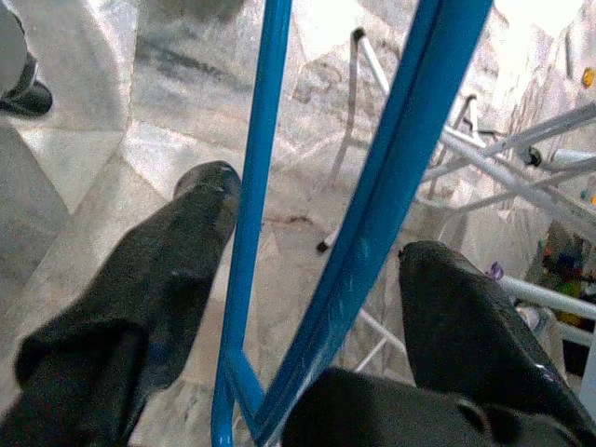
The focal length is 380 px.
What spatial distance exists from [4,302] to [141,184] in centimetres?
32.5

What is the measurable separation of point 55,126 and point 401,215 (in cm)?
77.3

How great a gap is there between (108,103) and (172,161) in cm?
15.8

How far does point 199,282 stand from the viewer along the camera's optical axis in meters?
0.064

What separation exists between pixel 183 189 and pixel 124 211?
2.451ft

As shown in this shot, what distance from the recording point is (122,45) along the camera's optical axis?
69.6 centimetres

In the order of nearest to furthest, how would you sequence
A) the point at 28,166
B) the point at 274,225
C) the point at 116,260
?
1. the point at 116,260
2. the point at 28,166
3. the point at 274,225

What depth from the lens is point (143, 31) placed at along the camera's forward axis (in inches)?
27.96

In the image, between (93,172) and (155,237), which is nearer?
(155,237)

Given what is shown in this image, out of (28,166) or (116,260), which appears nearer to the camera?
(116,260)

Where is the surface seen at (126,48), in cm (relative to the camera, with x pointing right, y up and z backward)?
(-32.0, 32.0, -70.1)

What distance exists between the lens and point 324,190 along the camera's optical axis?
98.8cm

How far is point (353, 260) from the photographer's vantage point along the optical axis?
7.3 cm

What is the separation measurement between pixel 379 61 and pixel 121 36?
2.100 feet

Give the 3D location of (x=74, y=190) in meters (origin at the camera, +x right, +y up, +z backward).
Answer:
(-0.422, 0.054, -0.709)

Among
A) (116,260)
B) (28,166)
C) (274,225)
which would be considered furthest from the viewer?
(274,225)

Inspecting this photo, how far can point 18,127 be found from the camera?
64.6 centimetres

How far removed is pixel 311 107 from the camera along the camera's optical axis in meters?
0.921

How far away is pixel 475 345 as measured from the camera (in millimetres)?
66

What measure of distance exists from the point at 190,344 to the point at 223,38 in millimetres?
831

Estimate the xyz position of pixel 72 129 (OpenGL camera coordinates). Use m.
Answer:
(-0.413, 0.164, -0.686)

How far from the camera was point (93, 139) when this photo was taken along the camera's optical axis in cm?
70.6
